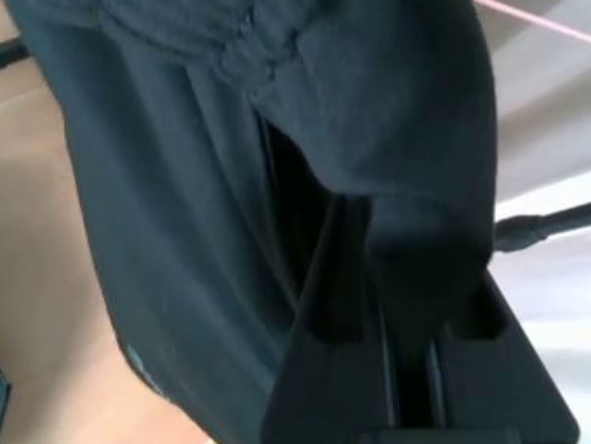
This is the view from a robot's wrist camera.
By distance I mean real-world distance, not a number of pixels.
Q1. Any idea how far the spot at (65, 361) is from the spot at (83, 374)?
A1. A string stretched from the spot at (65, 361) to the spot at (83, 374) would measure 0.04 metres.

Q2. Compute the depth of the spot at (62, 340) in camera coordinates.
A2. Seen from the camera, the spot at (62, 340) lies at a depth of 1.05 metres.

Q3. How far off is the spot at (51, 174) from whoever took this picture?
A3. From the viewpoint of this photo, the spot at (51, 174) is 1.11 metres away.

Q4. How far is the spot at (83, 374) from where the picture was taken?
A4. From the viewpoint of this photo, the spot at (83, 374) is 1.05 metres away.

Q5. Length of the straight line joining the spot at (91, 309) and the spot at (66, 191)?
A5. Measured in 3D, the distance from the spot at (91, 309) to the spot at (66, 191) is 0.26 metres.

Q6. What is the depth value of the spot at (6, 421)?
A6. The distance between the lens and the spot at (6, 421) is 0.99 metres.

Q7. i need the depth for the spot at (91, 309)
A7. From where the picture was taken, the spot at (91, 309) is about 1.08 metres away.

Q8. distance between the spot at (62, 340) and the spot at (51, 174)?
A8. Measured point to point, the spot at (62, 340) and the spot at (51, 174) are 0.35 metres apart.

